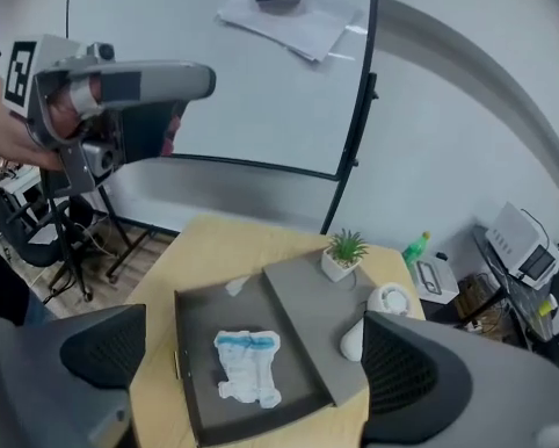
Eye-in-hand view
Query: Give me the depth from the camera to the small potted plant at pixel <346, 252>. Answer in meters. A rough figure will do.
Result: Its depth is about 0.28 meters.
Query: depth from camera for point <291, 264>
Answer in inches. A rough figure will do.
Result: Point <291, 264> sits about 13 inches away.
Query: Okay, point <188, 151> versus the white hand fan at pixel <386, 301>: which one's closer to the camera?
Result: The nearer one is the white hand fan at pixel <386, 301>.
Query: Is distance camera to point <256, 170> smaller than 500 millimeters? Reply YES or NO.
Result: NO
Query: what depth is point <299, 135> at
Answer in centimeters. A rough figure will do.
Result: Looks like 49 centimeters.
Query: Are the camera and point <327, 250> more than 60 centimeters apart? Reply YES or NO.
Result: NO
